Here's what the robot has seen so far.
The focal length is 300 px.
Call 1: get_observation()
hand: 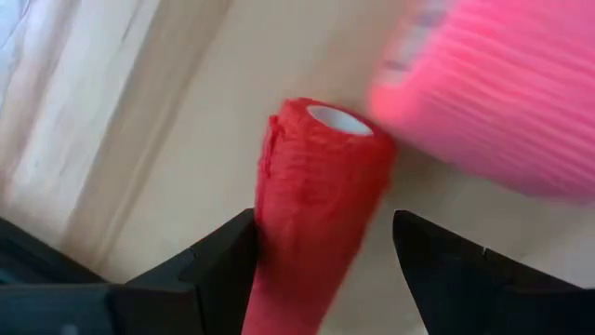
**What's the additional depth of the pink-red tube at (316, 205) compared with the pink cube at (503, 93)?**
2.2 centimetres.

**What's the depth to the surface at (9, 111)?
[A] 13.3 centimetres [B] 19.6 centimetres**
[A] 13.3 centimetres

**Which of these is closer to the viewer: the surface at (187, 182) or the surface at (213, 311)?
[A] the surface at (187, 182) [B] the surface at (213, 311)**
[B] the surface at (213, 311)

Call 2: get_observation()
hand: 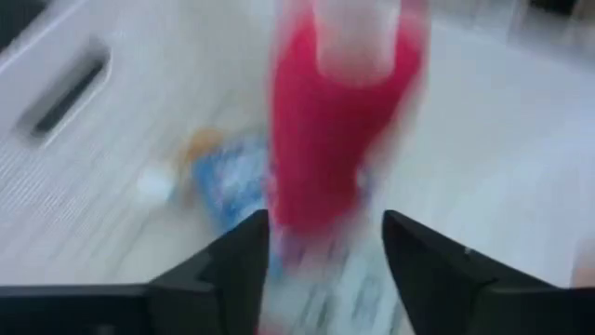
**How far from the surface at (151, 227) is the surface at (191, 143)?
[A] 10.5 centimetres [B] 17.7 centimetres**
[A] 10.5 centimetres

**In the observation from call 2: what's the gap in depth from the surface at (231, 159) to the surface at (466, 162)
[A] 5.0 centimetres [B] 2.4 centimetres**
[A] 5.0 centimetres

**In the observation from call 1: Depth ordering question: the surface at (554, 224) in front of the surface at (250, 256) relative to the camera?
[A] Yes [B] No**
[B] No

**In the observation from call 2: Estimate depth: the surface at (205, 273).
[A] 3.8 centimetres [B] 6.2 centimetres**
[B] 6.2 centimetres

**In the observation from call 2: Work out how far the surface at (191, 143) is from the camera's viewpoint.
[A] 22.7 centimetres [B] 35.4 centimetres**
[B] 35.4 centimetres

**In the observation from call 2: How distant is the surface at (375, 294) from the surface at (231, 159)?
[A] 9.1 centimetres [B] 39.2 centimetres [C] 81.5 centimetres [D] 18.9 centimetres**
[D] 18.9 centimetres

